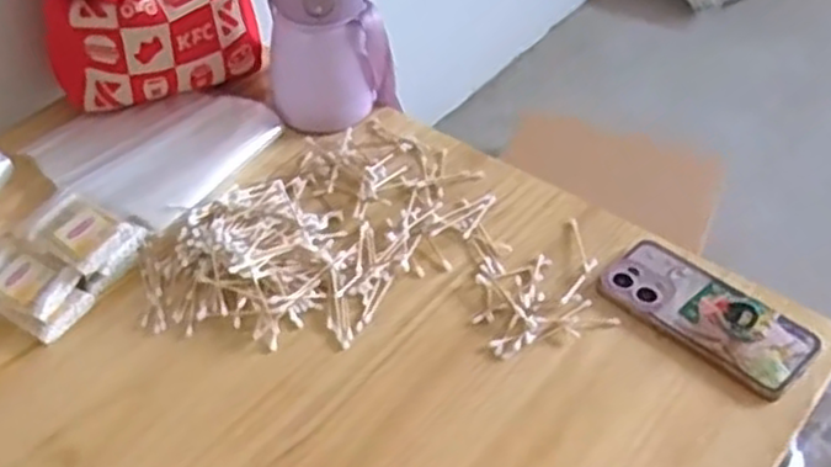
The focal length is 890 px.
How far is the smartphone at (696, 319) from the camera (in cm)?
71.8
